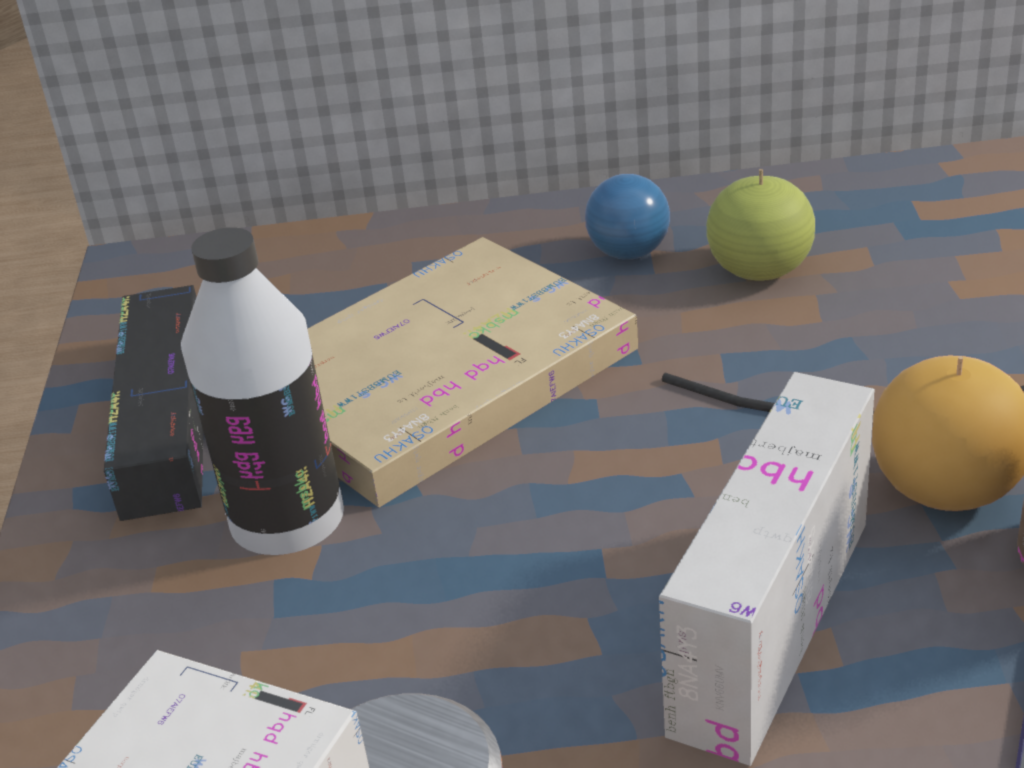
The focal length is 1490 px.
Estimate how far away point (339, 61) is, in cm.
106.1
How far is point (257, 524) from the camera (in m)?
0.780
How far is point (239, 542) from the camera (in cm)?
79.9
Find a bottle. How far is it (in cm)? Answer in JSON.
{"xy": [259, 401], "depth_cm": 73.3}
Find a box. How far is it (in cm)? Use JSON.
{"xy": [765, 567], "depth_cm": 62.3}
